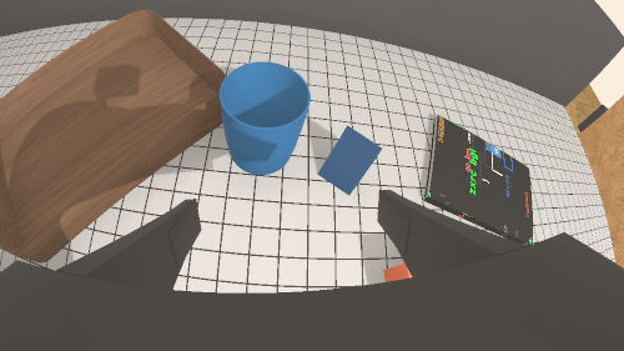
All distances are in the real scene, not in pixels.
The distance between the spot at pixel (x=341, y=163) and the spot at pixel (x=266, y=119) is 10 centimeters.
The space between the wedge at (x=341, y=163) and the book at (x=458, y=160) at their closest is 8 centimeters.
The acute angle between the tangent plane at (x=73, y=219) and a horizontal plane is 90°.
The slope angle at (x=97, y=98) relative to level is 0°.
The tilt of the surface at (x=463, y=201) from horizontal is 0°.
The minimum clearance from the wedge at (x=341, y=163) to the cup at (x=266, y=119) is 3 centimeters.
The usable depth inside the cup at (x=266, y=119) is 8 centimeters.
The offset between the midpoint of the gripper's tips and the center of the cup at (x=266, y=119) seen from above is 11 centimeters.
